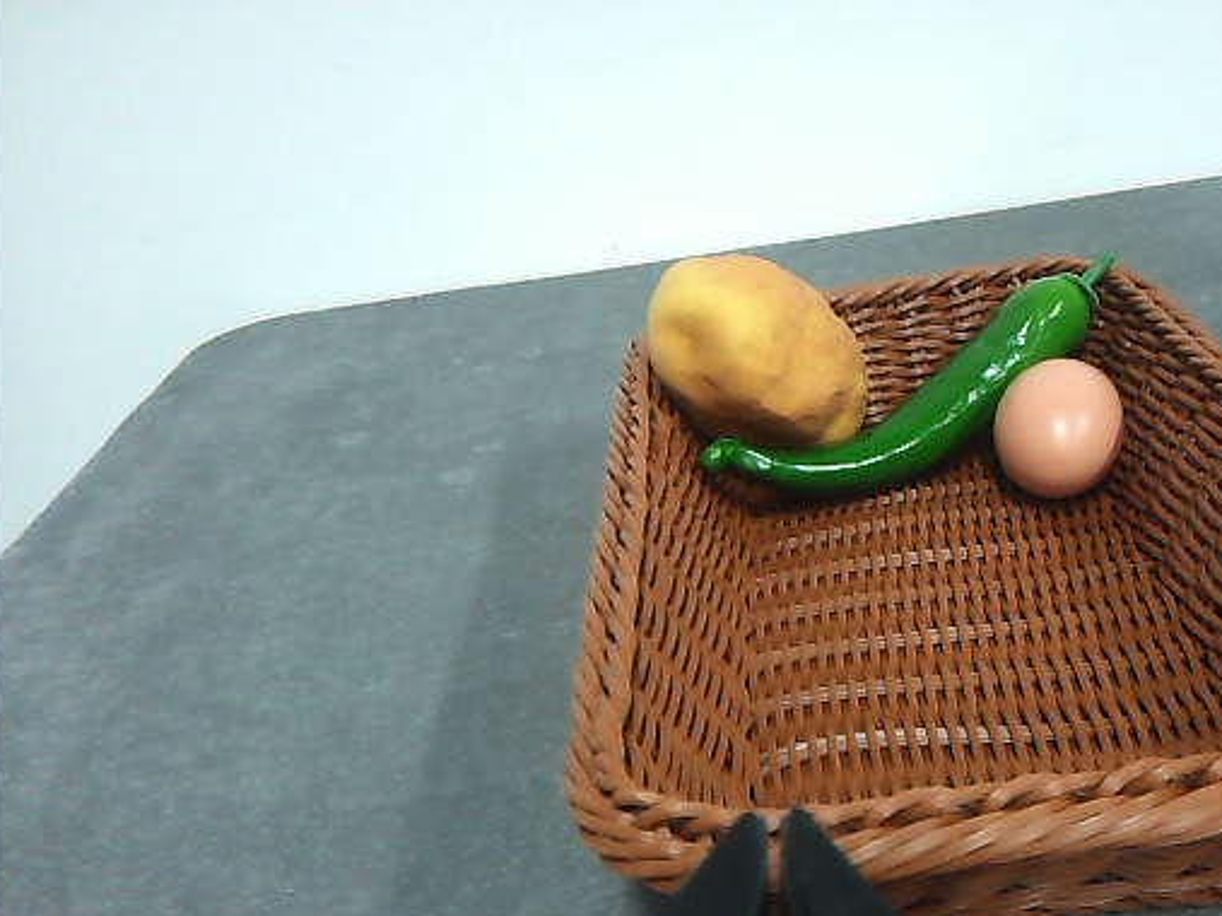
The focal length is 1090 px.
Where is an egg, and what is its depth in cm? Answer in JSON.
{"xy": [1059, 425], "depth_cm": 36.0}
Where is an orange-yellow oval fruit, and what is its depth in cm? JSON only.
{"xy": [755, 350], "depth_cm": 35.7}
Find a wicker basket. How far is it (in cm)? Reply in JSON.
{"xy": [1047, 796], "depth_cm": 19.9}
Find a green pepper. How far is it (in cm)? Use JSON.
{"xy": [938, 410], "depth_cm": 39.3}
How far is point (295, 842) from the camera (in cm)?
29.8
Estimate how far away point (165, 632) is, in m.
0.394
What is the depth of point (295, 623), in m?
0.390
